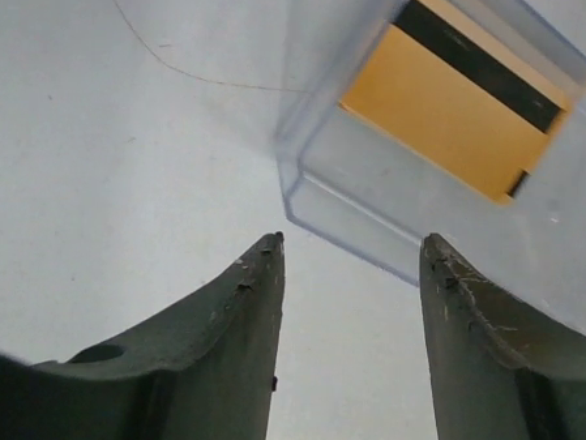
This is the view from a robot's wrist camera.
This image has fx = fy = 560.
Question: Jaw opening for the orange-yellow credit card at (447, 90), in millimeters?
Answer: 57 millimeters.

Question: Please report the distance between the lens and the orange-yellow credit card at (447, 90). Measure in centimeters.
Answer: 23 centimeters.

